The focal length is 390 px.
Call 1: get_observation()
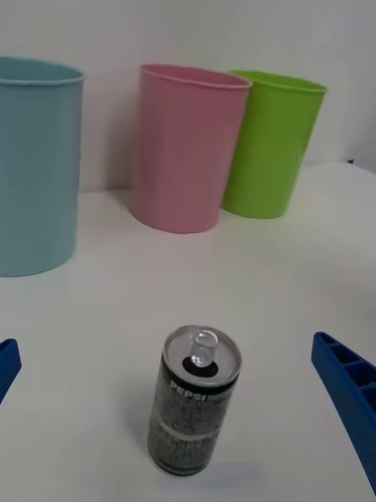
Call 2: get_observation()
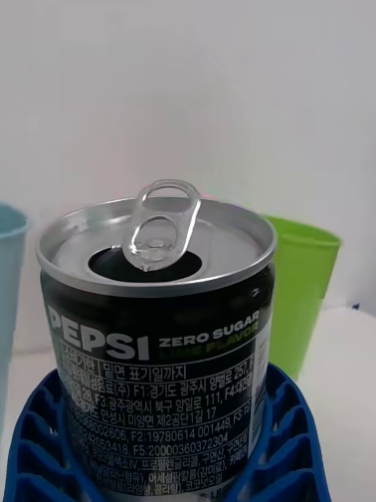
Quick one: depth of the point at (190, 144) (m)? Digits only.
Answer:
0.542
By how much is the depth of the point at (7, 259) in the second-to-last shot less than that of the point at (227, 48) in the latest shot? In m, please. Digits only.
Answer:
0.082
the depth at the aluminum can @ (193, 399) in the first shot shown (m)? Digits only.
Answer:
0.245
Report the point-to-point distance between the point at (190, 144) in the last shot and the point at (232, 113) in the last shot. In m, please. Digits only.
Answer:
0.081
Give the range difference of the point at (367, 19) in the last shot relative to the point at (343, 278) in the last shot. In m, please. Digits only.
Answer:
-0.242
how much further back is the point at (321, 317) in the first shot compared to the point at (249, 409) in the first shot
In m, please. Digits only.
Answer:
0.127
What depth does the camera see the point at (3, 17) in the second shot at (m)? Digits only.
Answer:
0.379
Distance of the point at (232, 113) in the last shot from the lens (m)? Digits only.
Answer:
0.562
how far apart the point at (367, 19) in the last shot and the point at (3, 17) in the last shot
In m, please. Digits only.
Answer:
0.568
